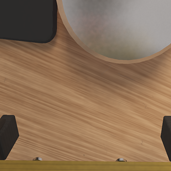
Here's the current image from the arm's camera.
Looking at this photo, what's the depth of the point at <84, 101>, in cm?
18.7 cm
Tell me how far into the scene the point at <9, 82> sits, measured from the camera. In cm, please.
18.4 cm
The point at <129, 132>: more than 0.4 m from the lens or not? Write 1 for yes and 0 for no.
0
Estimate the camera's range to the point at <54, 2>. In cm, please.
14.4 cm
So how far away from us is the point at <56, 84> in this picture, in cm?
18.1 cm
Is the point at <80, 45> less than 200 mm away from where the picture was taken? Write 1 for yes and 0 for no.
1
